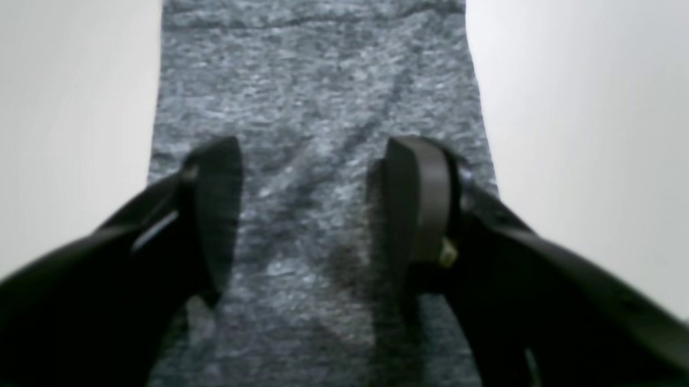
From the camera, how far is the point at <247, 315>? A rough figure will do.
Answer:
Depth: 10 centimeters.
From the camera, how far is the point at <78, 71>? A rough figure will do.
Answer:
Depth: 12 centimeters.
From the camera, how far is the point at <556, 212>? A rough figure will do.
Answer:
Depth: 11 centimeters.
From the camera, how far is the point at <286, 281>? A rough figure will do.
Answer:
Depth: 10 centimeters.
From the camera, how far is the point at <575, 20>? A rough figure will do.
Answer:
Depth: 12 centimeters.
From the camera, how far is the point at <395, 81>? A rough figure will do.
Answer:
Depth: 12 centimeters.
